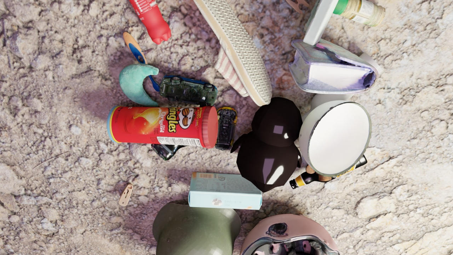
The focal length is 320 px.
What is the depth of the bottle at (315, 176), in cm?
77.0
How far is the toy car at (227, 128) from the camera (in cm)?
73.3
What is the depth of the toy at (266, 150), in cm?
68.4
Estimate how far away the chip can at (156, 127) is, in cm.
67.5
